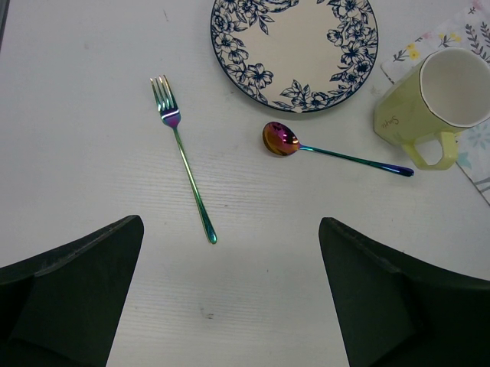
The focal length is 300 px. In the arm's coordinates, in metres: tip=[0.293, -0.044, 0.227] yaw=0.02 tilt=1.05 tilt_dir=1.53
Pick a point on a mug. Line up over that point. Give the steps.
Mug: pixel (441, 99)
Where the gripper would land: (217, 230)
Offset right in the image ≈ 0.232 m
Offset up in the image ≈ 0.139 m
Image right, in the arm's axes = (cos(yaw), sin(yaw)) = (cos(0.02), sin(0.02)) = (1.000, 0.020)
Image up, in the arm's axes = (-sin(yaw), cos(yaw)) = (-0.020, 1.000)
Move = offset right · image right + offset up · image up = 0.232 · (1.000, 0.020) + 0.139 · (-0.020, 1.000) = (0.229, 0.144) m
Target = tip + move = (0.293, -0.044) + (0.229, 0.144) = (0.522, 0.100) m
Length of the move = √(0.229² + 0.144²) = 0.271 m
Lined up to begin with (within 0.02 m)? 0.271 ≥ 0.02, so no
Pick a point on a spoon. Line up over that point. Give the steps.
Spoon: pixel (281, 141)
Where the gripper would land: (217, 230)
Offset right in the image ≈ 0.072 m
Offset up in the image ≈ 0.107 m
Image right, in the arm's axes = (cos(yaw), sin(yaw)) = (cos(0.02), sin(0.02)) = (1.000, 0.020)
Image up, in the arm's axes = (-sin(yaw), cos(yaw)) = (-0.020, 1.000)
Move = offset right · image right + offset up · image up = 0.072 · (1.000, 0.020) + 0.107 · (-0.020, 1.000) = (0.070, 0.108) m
Target = tip + move = (0.293, -0.044) + (0.070, 0.108) = (0.363, 0.064) m
Length of the move = √(0.070² + 0.108²) = 0.129 m
Lined up to begin with (within 0.02 m)? 0.129 ≥ 0.02, so no
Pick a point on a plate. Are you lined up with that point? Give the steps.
Plate: pixel (300, 56)
Where the gripper would land: (217, 230)
Offset right in the image ≈ 0.104 m
Offset up in the image ≈ 0.227 m
Image right, in the arm's axes = (cos(yaw), sin(yaw)) = (cos(0.02), sin(0.02)) = (1.000, 0.020)
Image up, in the arm's axes = (-sin(yaw), cos(yaw)) = (-0.020, 1.000)
Move = offset right · image right + offset up · image up = 0.104 · (1.000, 0.020) + 0.227 · (-0.020, 1.000) = (0.099, 0.229) m
Target = tip + move = (0.293, -0.044) + (0.099, 0.229) = (0.392, 0.185) m
Length of the move = √(0.099² + 0.229²) = 0.249 m
Lined up (within 0.02 m)? 0.249 ≥ 0.02, so no
